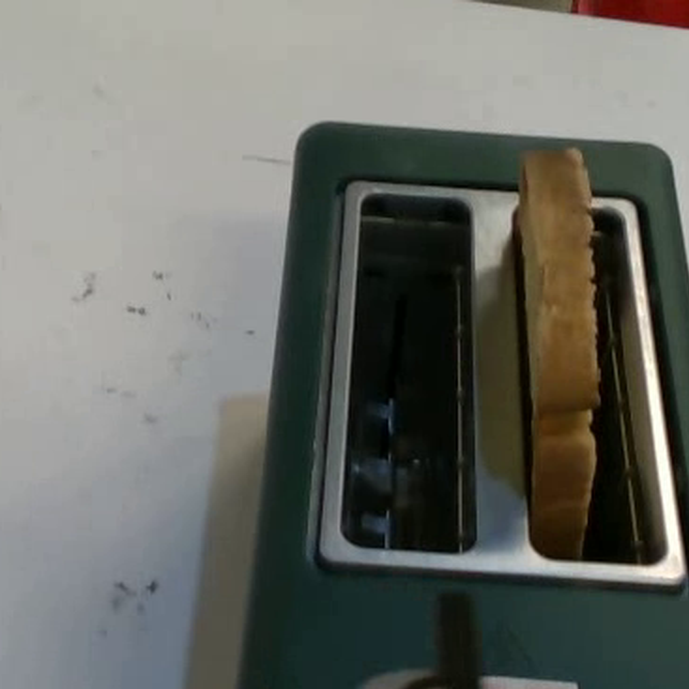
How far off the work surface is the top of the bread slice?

Its top is 21.0 cm up.

